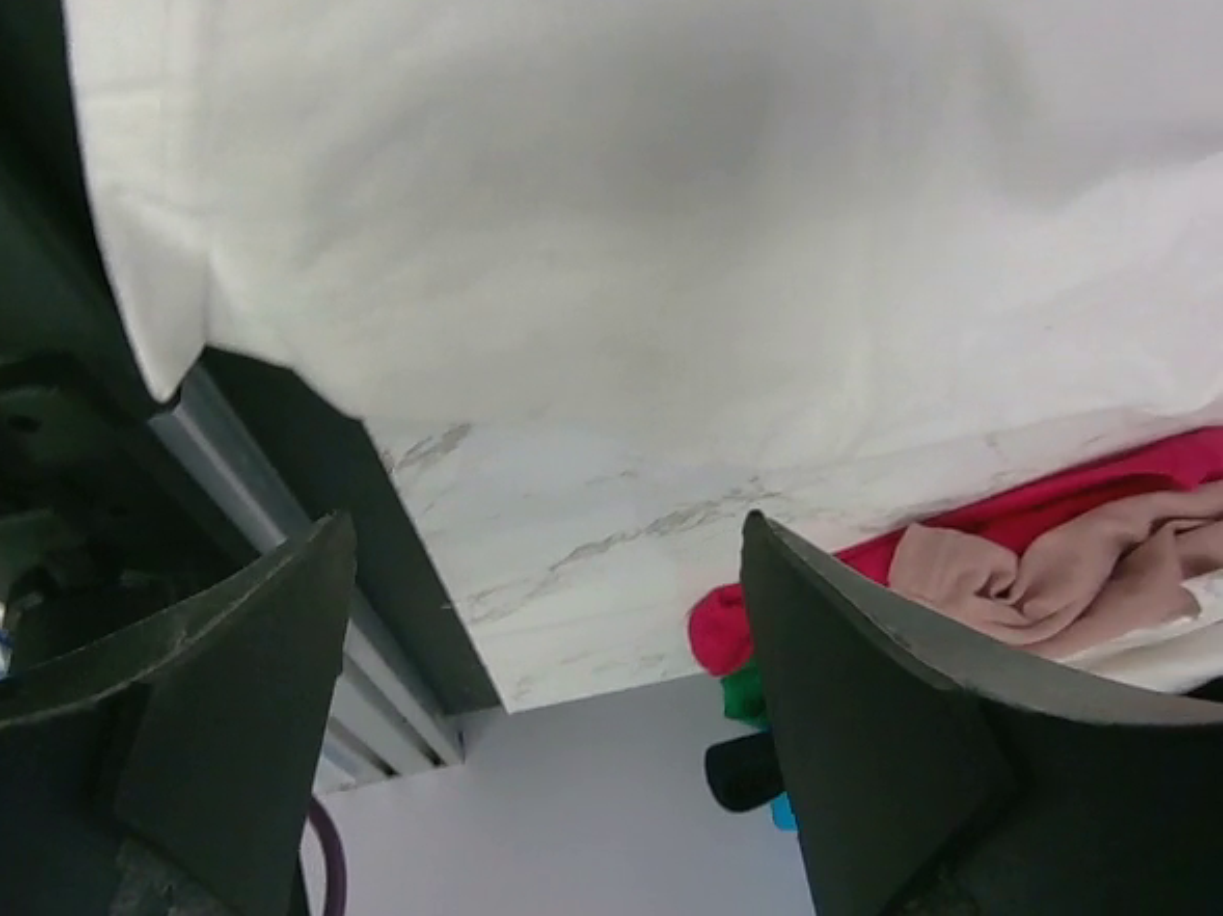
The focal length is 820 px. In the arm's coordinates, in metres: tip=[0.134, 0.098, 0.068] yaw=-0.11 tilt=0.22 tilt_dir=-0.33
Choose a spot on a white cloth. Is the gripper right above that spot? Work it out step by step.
White cloth: at (746, 194)
Spot straight below the gripper: (487, 300)
Error right in the image ~ 0.057 m
Error up in the image ~ 0.021 m
Image right, in the arm's axes = (cos(yaw), sin(yaw)) = (cos(-0.11), sin(-0.11)) = (0.994, -0.110)
Image up, in the arm's axes = (-sin(yaw), cos(yaw)) = (0.110, 0.994)
Move = error right * image right + error up * image up = 0.057 * (0.994, -0.110) + 0.021 * (0.110, 0.994) = (0.059, 0.015) m
Target = tip + move = (0.134, 0.098) + (0.059, 0.015) = (0.193, 0.113) m
Length of the move = sqrt(0.059**2 + 0.015**2) = 0.061 m
Lined up (within 0.02 m)? 0.061 >= 0.02, so no
